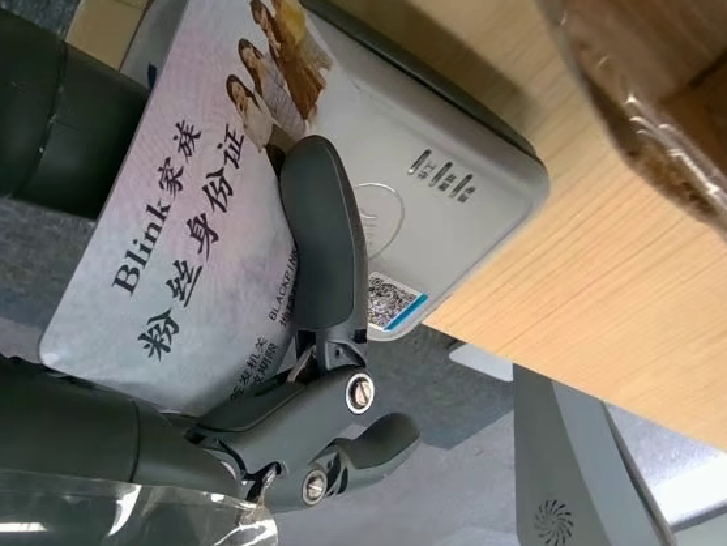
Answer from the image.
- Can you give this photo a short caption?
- A dark robotic gripper holds a printed fan card beside a pale, rounded device at the edge of a wooden surface.
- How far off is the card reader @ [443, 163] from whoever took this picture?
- 16.3 cm
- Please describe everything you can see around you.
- My dark grey gripper is in front of a pastel card printed with Chinese characters, the word 'Blink' and a picture of several women with long hair. Next to it is a pale grey device with rounded corners, a row of small icons and a QR code sticker, by a light wood-grained surface. There is also clear plastic along the edges of the view, a grey floor below, and a grey object with a swirl of small slots at the lower right.
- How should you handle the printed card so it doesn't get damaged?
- Grip it gently and keep it flat, so that it doesn't bend and its printed face doesn't get scratched.
